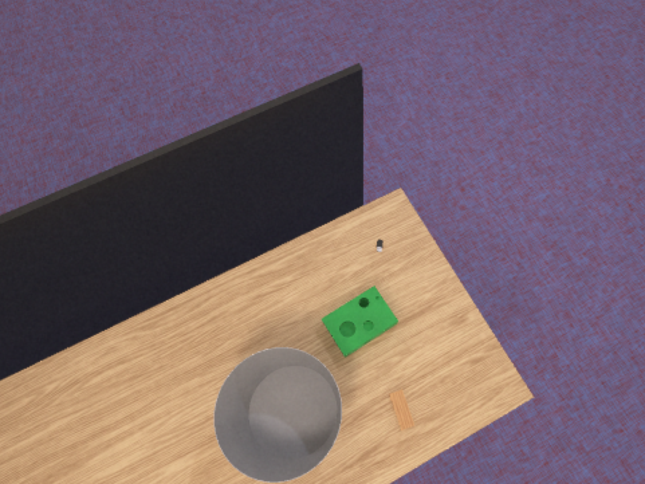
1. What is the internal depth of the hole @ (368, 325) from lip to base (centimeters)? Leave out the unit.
1.2
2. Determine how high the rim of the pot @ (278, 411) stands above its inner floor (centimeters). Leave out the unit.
16.7
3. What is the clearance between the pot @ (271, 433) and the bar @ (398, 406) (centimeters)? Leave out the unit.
11.8
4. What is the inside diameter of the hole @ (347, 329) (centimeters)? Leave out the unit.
3.8
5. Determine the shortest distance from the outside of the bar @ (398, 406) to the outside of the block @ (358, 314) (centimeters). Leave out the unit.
12.4
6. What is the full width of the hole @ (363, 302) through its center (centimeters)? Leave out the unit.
2.5
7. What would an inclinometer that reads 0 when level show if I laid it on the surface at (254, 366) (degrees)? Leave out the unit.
84
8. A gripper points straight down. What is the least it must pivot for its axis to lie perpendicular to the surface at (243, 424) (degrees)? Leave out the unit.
82
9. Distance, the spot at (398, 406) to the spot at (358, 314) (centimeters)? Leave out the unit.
22.7
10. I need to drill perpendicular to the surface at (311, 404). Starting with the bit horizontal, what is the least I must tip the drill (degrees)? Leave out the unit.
90
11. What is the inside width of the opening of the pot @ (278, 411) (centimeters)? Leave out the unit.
23.8
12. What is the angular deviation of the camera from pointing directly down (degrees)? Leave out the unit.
23
